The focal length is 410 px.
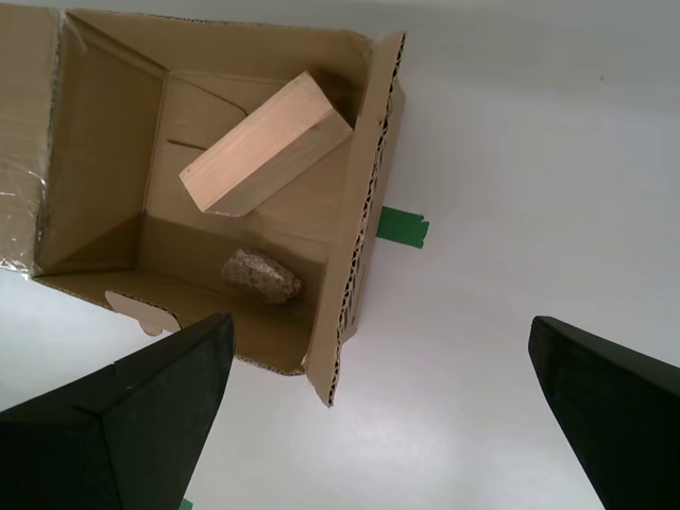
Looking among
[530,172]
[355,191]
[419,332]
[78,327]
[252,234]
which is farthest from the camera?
[78,327]

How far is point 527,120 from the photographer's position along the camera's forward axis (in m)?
0.30

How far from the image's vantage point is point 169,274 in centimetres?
39.2

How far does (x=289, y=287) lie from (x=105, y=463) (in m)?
0.27

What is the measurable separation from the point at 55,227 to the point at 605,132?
41.6 cm

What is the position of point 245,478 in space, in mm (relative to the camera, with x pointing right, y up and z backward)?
(-98, -210, -389)

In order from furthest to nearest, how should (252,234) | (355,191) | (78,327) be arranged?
(78,327)
(252,234)
(355,191)

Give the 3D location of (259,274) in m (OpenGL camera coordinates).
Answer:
(-0.072, -0.013, -0.335)

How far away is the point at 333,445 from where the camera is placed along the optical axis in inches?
14.26

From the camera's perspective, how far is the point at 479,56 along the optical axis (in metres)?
0.31

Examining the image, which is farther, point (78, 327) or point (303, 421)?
point (78, 327)

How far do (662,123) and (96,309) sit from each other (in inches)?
20.90

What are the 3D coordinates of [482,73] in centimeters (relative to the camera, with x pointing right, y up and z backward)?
(10.3, 14.1, -31.1)

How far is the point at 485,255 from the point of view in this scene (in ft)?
1.04

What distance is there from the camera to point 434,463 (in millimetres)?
337

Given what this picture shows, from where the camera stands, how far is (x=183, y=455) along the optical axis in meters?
0.08

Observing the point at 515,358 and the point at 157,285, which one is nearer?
the point at 515,358

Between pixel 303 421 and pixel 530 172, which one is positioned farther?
pixel 303 421

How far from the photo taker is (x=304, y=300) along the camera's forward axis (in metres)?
0.35

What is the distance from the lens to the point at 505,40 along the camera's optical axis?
306mm

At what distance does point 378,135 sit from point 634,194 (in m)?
0.23

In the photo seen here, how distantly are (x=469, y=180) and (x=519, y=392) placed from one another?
168 mm

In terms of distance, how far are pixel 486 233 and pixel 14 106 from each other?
355 mm
